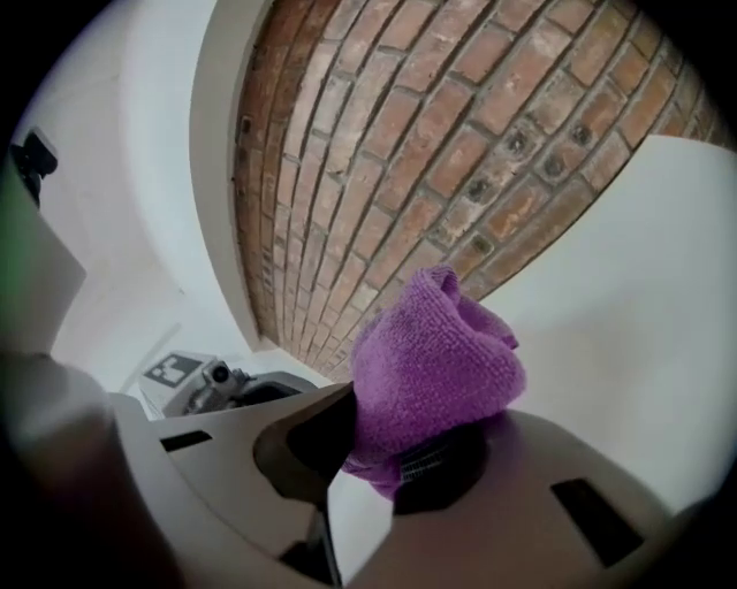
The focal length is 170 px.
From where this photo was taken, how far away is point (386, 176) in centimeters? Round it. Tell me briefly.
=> 26 cm, roughly.
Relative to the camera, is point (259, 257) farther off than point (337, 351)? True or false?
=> False
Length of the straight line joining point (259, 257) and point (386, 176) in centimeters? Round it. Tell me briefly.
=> 52 cm or so.
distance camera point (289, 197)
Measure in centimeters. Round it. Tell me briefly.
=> Estimated at 35 cm.
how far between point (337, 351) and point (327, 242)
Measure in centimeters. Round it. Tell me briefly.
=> Roughly 53 cm.
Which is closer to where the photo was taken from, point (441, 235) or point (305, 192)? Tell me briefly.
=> Looks like point (441, 235).
